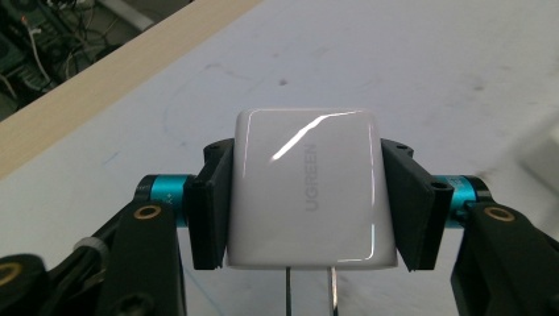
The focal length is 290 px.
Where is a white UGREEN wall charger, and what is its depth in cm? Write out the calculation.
Pixel: (309, 220)
Opposite edges: (232, 188), (385, 188)
Apparent size = 385 − 232 = 153 px
Actual size ≈ 4.9 cm
Distance = focal length × actual size / apparent size = 290 × 4.9 / 153 = 9.3 cm
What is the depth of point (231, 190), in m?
0.093
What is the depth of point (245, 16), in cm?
29.5
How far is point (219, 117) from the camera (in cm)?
23.4
